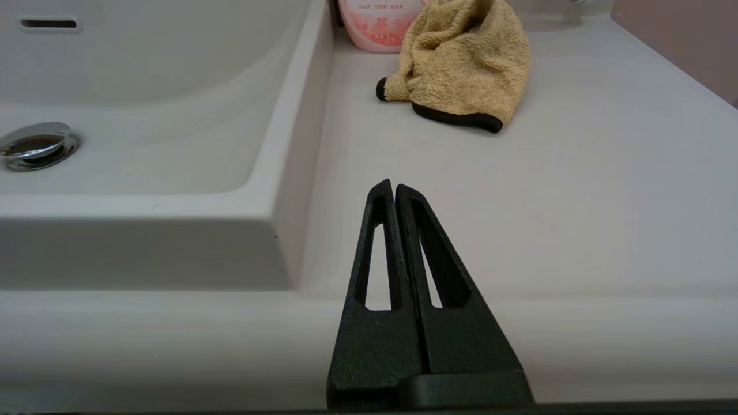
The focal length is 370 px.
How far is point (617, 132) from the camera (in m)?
0.304
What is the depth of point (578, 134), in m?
0.302
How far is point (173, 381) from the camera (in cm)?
17.6
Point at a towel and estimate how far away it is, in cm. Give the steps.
Position in the image: (461, 63)
Opposite edges: (404, 35), (525, 82)
Apparent span = sqrt((525 - 404)**2 + (82 - 35)**2) = 130 px
True span ~ 12.2 cm
Depth = focal length * true span / apparent span = 370 * 12.2 / 130 = 34.7 cm
